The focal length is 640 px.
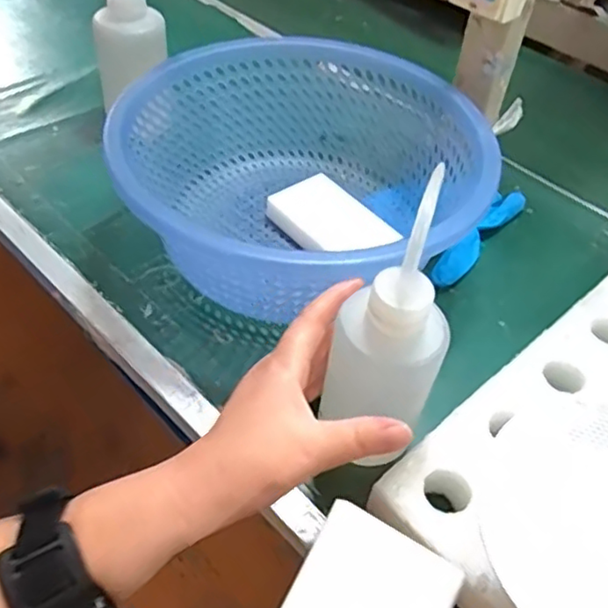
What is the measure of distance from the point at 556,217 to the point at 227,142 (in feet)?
1.000

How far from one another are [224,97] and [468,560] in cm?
41.0

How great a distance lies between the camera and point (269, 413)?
1.054 ft

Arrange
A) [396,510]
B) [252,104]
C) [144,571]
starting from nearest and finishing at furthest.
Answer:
1. [144,571]
2. [396,510]
3. [252,104]

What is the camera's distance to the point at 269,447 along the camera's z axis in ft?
1.033

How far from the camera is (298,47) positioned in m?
0.547

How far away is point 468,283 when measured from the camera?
20.25 inches

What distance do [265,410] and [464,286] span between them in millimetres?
250

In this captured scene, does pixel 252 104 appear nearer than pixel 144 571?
No

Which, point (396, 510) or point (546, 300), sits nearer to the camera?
point (396, 510)

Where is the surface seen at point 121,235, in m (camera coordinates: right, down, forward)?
(-0.148, -0.056, 0.516)

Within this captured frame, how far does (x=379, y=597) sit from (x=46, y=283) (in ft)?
1.095

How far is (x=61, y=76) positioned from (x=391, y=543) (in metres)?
0.589

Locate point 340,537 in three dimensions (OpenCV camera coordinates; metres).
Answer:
(0.016, 0.102, 0.277)

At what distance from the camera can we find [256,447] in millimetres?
315

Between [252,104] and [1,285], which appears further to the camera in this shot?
[1,285]

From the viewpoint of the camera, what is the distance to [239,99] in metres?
0.556

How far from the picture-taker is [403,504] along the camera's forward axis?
1.134 ft

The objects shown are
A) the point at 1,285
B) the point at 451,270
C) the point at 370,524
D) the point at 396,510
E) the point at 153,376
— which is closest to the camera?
the point at 370,524

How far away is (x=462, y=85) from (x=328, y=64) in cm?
11.9

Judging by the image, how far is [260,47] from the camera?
1.773 ft

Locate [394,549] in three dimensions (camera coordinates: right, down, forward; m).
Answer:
(0.039, 0.105, 0.273)

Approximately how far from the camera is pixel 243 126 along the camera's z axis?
572 mm
